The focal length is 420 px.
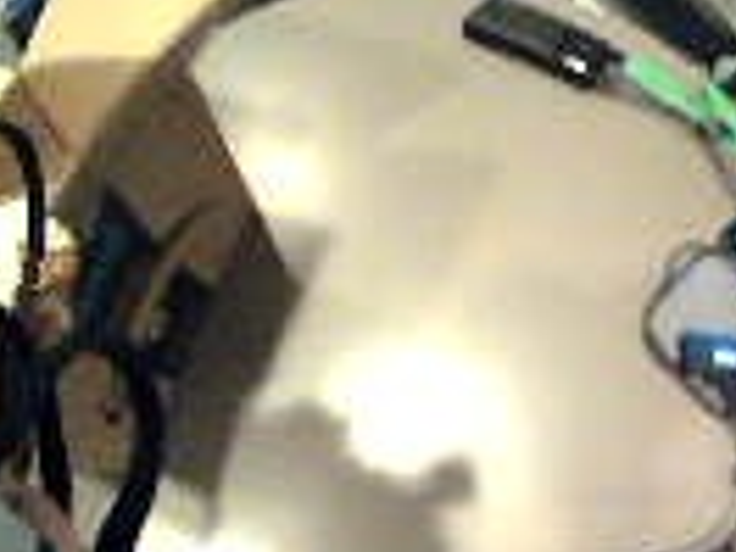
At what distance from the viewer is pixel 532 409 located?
287 millimetres

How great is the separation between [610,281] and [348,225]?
222 mm

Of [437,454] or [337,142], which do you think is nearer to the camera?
[437,454]

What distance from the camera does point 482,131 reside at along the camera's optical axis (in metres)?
0.39

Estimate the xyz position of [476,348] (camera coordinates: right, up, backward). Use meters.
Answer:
(0.080, -0.053, -0.309)

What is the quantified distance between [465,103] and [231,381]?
12.40 inches

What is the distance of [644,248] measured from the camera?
332 mm

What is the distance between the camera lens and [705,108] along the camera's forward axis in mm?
370

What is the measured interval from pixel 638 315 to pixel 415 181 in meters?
0.22

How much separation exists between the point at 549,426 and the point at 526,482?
4.7 centimetres

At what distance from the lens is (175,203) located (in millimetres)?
261

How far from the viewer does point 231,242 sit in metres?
0.33

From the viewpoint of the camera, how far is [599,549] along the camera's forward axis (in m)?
0.24

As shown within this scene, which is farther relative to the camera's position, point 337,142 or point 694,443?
point 337,142

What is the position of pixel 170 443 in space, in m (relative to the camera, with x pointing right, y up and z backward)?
(-0.158, -0.113, -0.306)

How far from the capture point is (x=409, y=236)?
34.7 cm

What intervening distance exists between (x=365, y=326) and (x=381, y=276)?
1.63 inches

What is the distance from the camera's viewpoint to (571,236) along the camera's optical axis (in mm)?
339

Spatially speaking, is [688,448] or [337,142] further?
[337,142]

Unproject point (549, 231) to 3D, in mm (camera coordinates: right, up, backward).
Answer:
(148, 43, -342)

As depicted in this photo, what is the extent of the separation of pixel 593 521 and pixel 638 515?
4.2 cm
